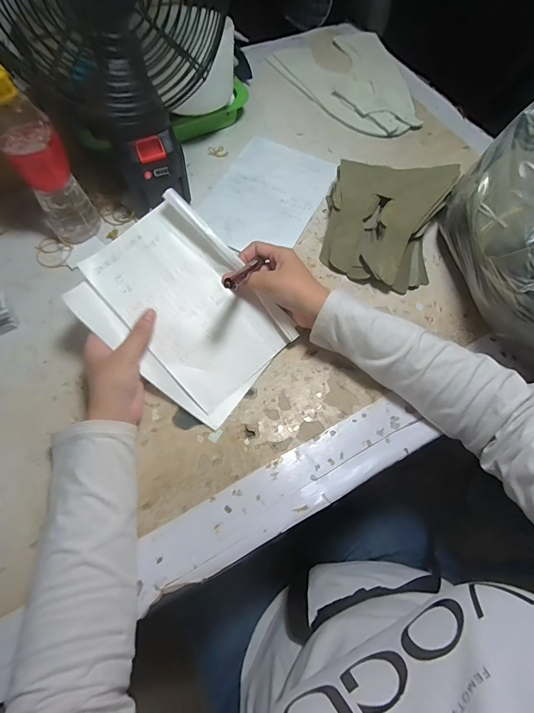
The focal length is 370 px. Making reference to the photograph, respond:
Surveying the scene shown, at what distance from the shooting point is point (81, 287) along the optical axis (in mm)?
366

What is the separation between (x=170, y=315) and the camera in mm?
391

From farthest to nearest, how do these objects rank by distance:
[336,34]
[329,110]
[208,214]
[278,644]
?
1. [336,34]
2. [329,110]
3. [208,214]
4. [278,644]

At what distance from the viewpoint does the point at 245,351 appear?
406 millimetres

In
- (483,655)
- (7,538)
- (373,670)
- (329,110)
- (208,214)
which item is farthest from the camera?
(329,110)

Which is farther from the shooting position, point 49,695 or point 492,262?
point 492,262

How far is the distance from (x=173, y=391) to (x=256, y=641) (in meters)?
0.314

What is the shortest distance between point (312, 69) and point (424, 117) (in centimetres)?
21.6

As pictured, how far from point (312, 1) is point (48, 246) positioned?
1123 millimetres

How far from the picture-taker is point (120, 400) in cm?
33.4

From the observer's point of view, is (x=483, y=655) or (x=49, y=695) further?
(x=49, y=695)

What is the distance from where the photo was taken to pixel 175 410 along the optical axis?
1.273 ft

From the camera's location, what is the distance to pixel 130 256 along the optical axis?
388 mm

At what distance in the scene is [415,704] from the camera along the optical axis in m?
0.196

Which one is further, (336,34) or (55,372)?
(336,34)

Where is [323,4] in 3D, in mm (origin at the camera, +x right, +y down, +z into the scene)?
(159, -993, 1035)

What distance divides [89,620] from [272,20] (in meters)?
1.537

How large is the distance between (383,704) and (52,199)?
536mm

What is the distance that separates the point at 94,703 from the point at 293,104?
768mm

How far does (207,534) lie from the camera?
1.120 ft

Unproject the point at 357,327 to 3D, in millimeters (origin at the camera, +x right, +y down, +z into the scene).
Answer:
(89, -29, 362)

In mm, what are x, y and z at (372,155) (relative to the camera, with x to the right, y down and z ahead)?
(161, -306, 558)

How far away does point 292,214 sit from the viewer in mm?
506
